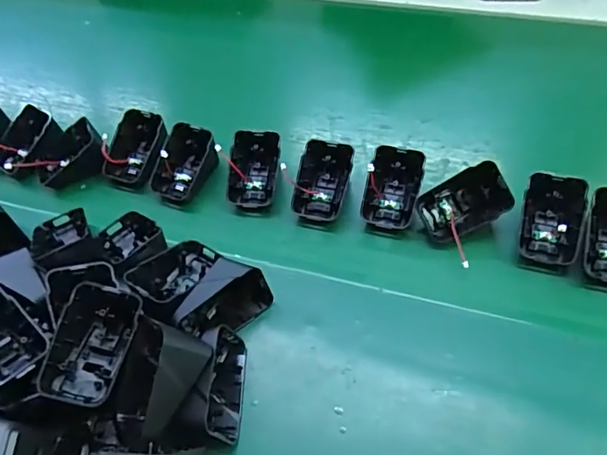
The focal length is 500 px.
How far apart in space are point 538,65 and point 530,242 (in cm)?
45.4

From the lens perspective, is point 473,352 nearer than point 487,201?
Yes

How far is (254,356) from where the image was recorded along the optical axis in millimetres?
359

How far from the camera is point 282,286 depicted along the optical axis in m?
0.39

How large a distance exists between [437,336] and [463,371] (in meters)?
0.03

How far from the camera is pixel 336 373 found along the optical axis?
0.35 meters

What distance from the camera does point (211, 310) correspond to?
377 mm

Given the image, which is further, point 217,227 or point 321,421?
point 217,227

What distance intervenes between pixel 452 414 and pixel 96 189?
368mm

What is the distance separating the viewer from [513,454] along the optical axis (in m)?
0.30

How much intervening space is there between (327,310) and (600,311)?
200mm

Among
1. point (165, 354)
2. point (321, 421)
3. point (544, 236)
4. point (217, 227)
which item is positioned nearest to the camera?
point (165, 354)

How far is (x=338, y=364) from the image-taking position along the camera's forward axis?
13.77 inches

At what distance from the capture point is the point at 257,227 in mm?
442

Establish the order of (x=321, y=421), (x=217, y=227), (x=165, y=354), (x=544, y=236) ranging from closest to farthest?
1. (x=165, y=354)
2. (x=321, y=421)
3. (x=544, y=236)
4. (x=217, y=227)

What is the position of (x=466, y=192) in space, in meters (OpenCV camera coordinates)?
(0.135, -0.029, 0.415)

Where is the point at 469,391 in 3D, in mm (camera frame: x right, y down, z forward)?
(108, 108, 328)

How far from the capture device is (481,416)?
0.32 metres

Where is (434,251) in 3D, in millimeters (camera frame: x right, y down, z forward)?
(107, 20, 407)

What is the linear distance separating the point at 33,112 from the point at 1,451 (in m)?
0.33

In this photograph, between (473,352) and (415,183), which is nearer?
(473,352)

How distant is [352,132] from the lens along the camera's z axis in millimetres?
503

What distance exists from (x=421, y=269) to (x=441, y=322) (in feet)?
0.18
